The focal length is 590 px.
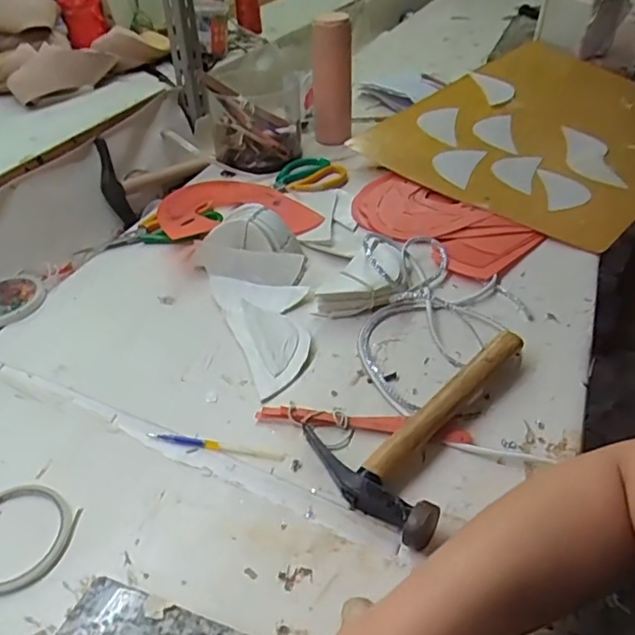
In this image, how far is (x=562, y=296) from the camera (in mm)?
663

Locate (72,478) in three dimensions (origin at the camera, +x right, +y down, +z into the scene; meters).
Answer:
(-0.205, 0.135, 0.486)

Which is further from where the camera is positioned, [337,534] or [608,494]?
[337,534]

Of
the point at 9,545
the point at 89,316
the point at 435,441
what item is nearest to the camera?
the point at 9,545

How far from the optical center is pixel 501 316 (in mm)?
645

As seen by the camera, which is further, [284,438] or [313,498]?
[284,438]

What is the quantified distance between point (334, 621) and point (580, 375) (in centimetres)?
33.5

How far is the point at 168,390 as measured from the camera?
0.569 m

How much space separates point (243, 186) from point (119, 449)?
483 millimetres

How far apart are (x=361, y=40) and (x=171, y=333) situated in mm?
1373

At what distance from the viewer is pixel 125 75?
105.4 centimetres

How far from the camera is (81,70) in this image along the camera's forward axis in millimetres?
1002

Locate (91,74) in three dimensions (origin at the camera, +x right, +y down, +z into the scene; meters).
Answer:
(-0.387, -0.415, 1.013)

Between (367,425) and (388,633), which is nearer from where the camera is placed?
(388,633)

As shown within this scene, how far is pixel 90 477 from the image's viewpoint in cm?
48.7

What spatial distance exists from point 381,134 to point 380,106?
27.3 centimetres

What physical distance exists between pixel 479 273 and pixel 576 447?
10.17 inches

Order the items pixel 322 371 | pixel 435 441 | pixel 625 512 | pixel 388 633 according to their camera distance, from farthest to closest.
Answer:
pixel 322 371
pixel 435 441
pixel 625 512
pixel 388 633

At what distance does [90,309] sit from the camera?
68.0cm

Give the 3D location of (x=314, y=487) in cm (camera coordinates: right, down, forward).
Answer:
(-0.2, 14.0, 47.8)

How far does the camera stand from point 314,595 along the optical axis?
15.97 inches

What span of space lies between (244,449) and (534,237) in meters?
0.479

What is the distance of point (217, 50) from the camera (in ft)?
3.616
